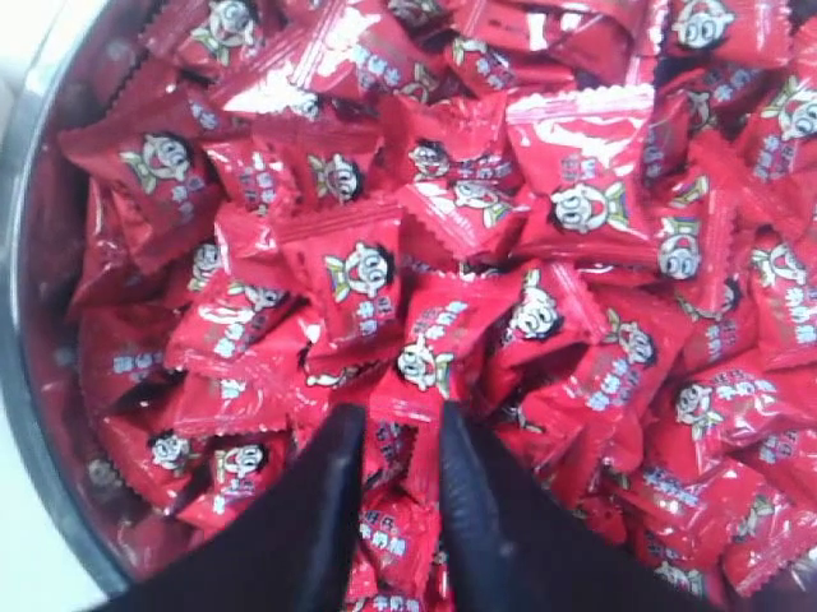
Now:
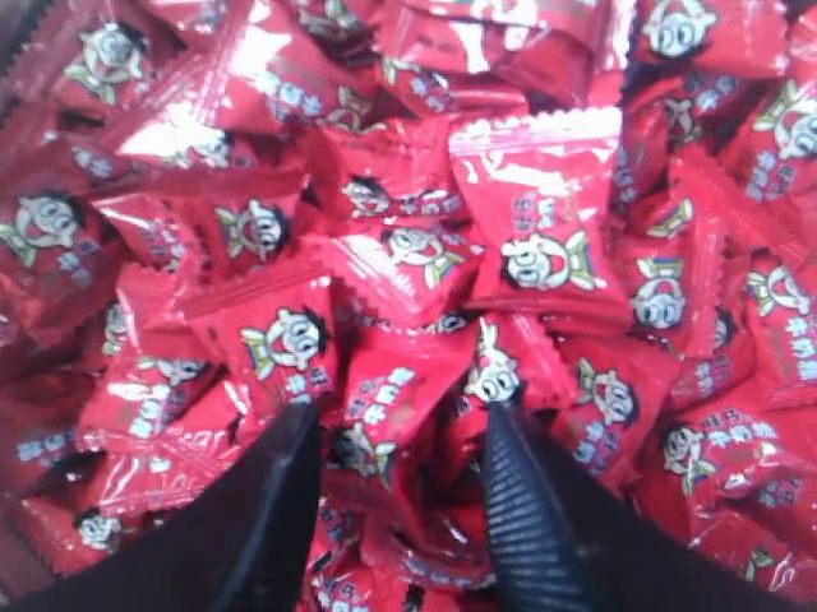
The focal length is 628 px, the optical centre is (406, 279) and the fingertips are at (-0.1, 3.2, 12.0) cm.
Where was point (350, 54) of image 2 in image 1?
[424, 39]
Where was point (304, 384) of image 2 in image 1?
[372, 311]
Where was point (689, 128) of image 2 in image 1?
[707, 117]
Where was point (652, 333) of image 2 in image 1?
[671, 287]
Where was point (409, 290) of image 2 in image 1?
[470, 227]
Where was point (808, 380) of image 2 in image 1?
[804, 343]
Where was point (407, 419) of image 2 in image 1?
[463, 337]
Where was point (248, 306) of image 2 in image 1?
[331, 237]
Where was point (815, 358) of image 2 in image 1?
[809, 323]
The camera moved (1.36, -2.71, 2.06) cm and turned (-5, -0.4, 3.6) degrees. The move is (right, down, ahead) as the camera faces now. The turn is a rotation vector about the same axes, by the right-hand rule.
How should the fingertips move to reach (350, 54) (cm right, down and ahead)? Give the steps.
In image 1: (424, 39)
Lens distortion: small
Corrected for the turn = (424, 39) rotated by (5, 0.4, -3.6) degrees = (412, -27)
Parallax in y = -27 - 54 = -81 px
Pixels from centre = -27 - 279 = -306 px
Depth = (focal length * move down - pixels from centre * move ahead) / parallax = (628 * (-2.71) - (-306) * 2.06) / (-81) = (-1701.88 - (-630.36)) / (-81) = -1071.52 / (-81) = 13.2 cm
Right of the camera = (x - centre x) * depth / focal length = (350 - 406) * 13.2 / 628 = -1.2 cm
Down from the camera = (y - centre y) * depth / focal length = (54 - 279) * 13.2 / 628 = -4.7 cm
From the fingertips = (right, down, depth) - fingertips = (-1.2, -4.7, 13.2) - (-0.1, 3.2, 12.0) = (-1.1, -7.9, 1.2) cm
Is that point where the fingertips would close? no
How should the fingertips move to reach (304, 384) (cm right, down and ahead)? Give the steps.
In image 1: (372, 311)
Lens distortion: small
Corrected for the turn = (372, 311) rotated by (5, 0.4, -3.6) degrees = (377, 258)
Parallax in y = 258 - 384 = -126 px
Pixels from centre = 258 - 279 = -21 px
Depth = (focal length * move down - pixels from centre * move ahead) / parallax = (628 * (-2.71) - (-21) * 2.06) / (-126) = (-1701.88 - (-43.26)) / (-126) = -1658.62 / (-126) = 13.2 cm
Right of the camera = (x - centre x) * depth / focal length = (304 - 406) * 13.2 / 628 = -2.1 cm
Down from the camera = (y - centre y) * depth / focal length = (384 - 279) * 13.2 / 628 = 2.2 cm
From the fingertips = (right, down, depth) - fingertips = (-2.1, 2.2, 13.2) - (-0.1, 3.2, 12.0) = (-2.0, -1.0, 1.2) cm
Is that point where the fingertips would close? maybe
